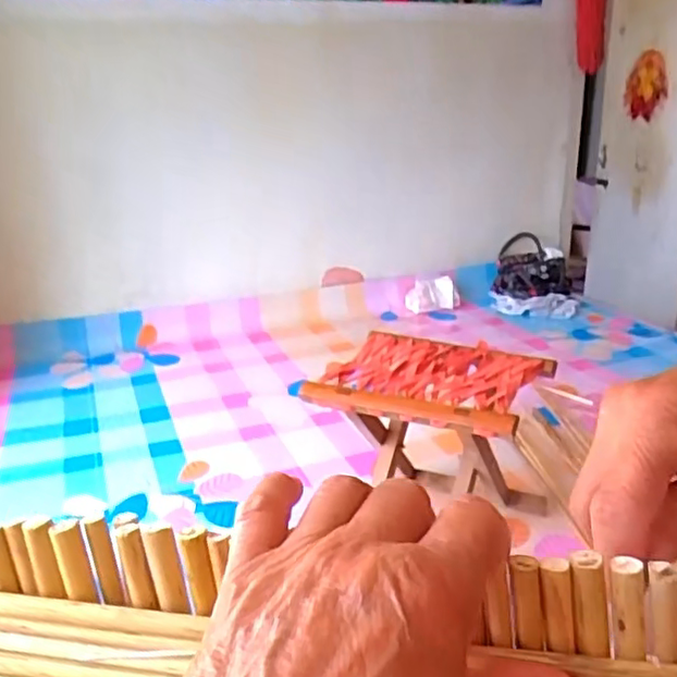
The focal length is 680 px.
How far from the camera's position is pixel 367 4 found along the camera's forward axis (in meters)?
1.632

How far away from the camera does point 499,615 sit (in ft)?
0.699

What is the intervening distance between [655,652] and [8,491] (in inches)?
42.15

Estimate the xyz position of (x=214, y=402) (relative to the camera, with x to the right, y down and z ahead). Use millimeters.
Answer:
(-254, 131, 1402)

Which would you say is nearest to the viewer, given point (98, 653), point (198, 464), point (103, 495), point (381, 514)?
point (381, 514)

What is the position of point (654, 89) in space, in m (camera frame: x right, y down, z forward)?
(1.006, -0.792, 2.169)

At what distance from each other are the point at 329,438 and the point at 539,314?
78.5cm

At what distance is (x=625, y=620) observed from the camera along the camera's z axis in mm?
208

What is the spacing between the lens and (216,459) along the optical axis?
3.899 feet

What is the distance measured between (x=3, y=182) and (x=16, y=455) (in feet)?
3.329

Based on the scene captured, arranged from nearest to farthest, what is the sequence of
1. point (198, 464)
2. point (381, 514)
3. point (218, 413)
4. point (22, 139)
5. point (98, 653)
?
point (381, 514) < point (98, 653) < point (198, 464) < point (218, 413) < point (22, 139)

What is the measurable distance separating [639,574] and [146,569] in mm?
159

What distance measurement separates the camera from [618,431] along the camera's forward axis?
10.20 inches

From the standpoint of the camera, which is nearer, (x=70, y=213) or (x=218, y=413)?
(x=218, y=413)

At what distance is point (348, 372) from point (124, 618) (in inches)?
27.23

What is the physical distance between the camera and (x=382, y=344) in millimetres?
1012

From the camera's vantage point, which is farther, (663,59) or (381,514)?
(663,59)

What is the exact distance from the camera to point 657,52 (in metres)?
2.163

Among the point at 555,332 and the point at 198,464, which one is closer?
the point at 198,464

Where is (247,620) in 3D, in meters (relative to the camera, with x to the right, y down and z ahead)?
(-0.024, 0.074, 0.178)

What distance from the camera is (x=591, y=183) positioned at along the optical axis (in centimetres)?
268.7

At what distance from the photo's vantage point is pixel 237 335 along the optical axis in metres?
1.705

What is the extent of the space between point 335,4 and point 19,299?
1.266 meters
